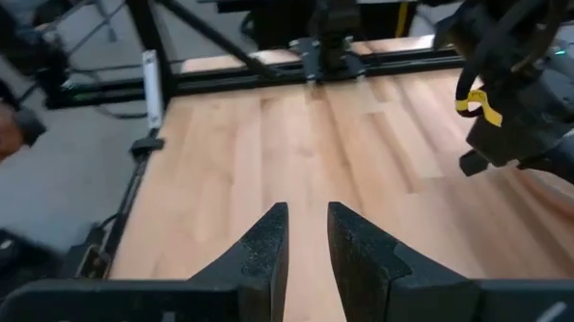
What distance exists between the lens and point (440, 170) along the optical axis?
47.5 centimetres

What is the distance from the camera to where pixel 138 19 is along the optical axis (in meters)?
0.569

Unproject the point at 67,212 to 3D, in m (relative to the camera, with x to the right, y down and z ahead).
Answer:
(-0.328, 0.077, 0.456)

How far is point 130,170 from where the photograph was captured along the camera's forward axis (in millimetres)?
520

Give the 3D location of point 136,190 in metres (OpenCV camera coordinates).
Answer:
(-0.237, 0.046, 0.485)

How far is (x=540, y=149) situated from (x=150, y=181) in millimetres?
492

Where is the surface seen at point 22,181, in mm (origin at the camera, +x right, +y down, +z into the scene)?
(-446, 35, 513)

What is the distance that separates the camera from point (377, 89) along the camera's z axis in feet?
2.147

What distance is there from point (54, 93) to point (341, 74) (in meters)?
0.625

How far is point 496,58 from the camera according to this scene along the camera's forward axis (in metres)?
0.254

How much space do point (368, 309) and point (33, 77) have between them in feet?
2.645

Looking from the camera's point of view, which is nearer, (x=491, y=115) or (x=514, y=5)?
(x=514, y=5)

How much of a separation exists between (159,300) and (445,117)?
2.035 ft

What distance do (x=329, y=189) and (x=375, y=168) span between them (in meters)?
0.085

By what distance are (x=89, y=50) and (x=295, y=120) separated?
3325 mm

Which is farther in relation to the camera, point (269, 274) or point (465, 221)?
point (465, 221)

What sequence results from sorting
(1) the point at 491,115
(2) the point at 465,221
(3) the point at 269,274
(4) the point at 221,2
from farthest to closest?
1. (4) the point at 221,2
2. (2) the point at 465,221
3. (1) the point at 491,115
4. (3) the point at 269,274

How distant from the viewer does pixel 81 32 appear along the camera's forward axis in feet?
10.377

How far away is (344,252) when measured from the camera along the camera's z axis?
8.9 centimetres

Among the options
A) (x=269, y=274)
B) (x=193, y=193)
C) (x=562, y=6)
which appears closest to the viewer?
(x=269, y=274)

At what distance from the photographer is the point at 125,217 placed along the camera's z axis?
448 millimetres

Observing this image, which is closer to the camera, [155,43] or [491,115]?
[491,115]

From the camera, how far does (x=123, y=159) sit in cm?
54.2
